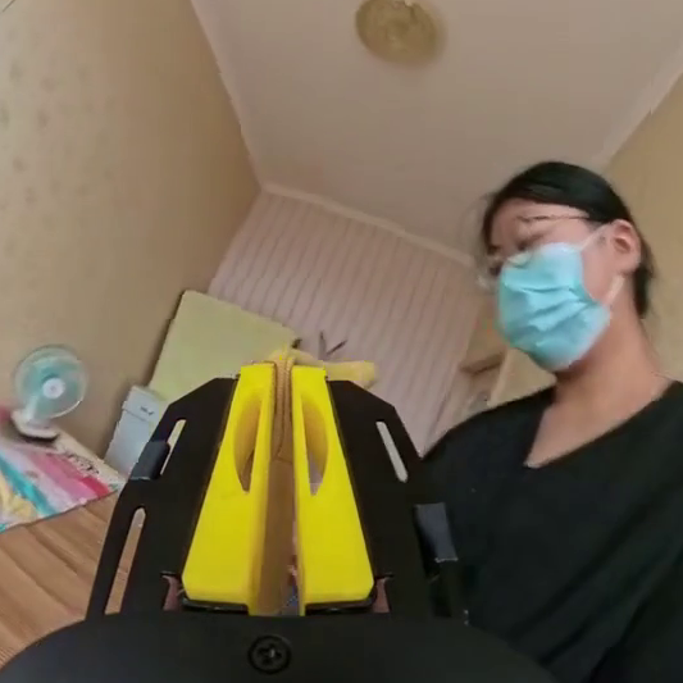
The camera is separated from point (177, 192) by 249.6 centimeters.
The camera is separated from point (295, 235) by 339.8 centimeters.
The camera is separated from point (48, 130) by 129.7 centimeters.
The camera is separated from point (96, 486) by 141.4 centimeters.
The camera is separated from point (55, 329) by 175.5 centimeters.
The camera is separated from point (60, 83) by 124.5 centimeters.
